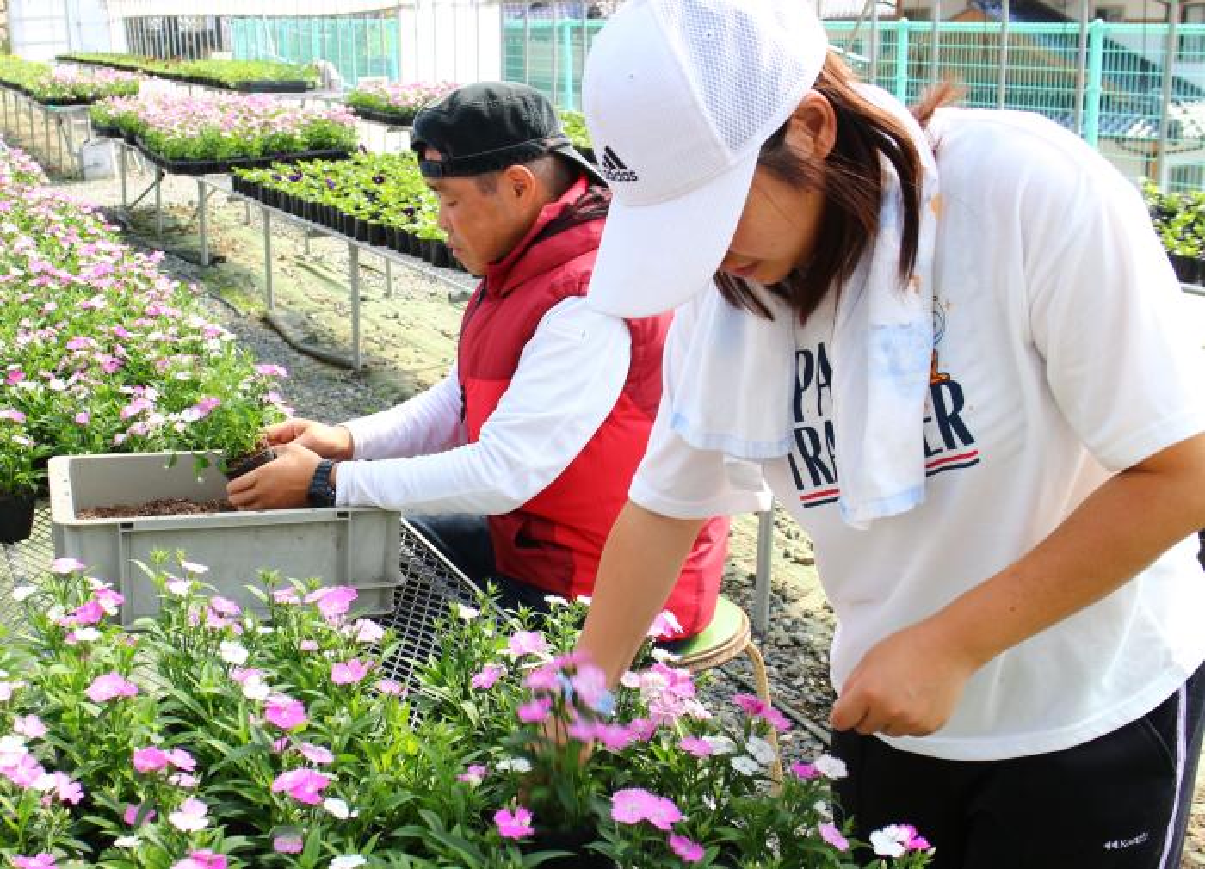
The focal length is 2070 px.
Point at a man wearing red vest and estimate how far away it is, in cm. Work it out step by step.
Location: (508, 377)
Endpoints: (508, 83), (508, 599)
Size in the image = 599 - 83 = 516 px
Real size ≈ 80.2 cm
Depth = focal length * real size / size in the image = 2070 * 80.2 / 516 = 321.7 cm
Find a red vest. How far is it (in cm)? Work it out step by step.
Location: (617, 444)
Endpoints: (520, 241), (685, 634)
Size in the image = sqrt((685 - 520)^2 + (634 - 241)^2) = 426 px
Real size ≈ 66.3 cm
Depth = focal length * real size / size in the image = 2070 * 66.3 / 426 = 322.2 cm
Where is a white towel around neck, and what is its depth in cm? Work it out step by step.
Location: (861, 351)
Endpoints: (761, 458), (937, 176)
Size in the image = sqrt((937 - 761)^2 + (458 - 176)^2) = 332 px
Real size ≈ 36.2 cm
Depth = focal length * real size / size in the image = 2070 * 36.2 / 332 = 225.7 cm
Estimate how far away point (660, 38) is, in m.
2.08
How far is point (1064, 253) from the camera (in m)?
2.14
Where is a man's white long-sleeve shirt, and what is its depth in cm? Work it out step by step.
Location: (508, 437)
Endpoints: (336, 503), (629, 351)
Size in the image = sqrt((629 - 336)^2 + (503 - 351)^2) = 330 px
Real size ≈ 50.0 cm
Depth = focal length * real size / size in the image = 2070 * 50.0 / 330 = 313.6 cm
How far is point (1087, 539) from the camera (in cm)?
213.6
